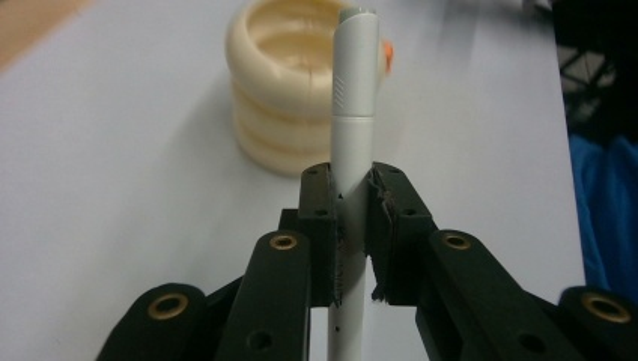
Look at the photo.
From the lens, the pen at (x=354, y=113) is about 3.3 in away.
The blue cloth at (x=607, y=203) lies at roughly 13.0 in from the camera.
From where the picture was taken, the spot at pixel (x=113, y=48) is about 11.9 in away.
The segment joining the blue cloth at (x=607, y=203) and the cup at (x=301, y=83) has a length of 13.7 in.
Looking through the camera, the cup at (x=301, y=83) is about 7.2 in away.
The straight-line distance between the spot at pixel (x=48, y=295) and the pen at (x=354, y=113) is 8.7 in.
